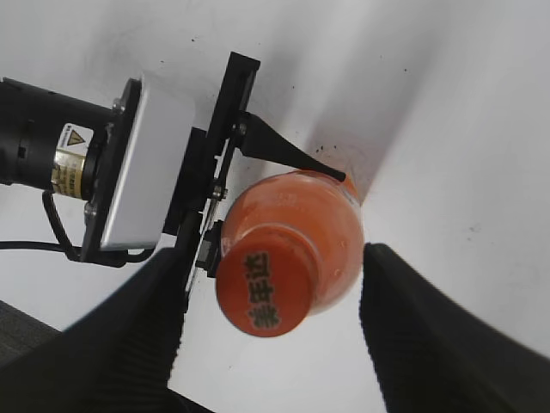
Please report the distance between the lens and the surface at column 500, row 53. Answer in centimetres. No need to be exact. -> roughly 32 centimetres
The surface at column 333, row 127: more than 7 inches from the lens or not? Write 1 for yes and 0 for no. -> 1
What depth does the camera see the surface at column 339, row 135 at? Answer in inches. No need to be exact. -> roughly 14 inches
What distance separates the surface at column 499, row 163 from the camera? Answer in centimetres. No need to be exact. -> roughly 33 centimetres
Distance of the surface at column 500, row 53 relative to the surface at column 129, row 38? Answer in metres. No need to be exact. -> roughly 0.31 metres
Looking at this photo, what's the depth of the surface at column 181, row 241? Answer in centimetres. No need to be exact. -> roughly 25 centimetres
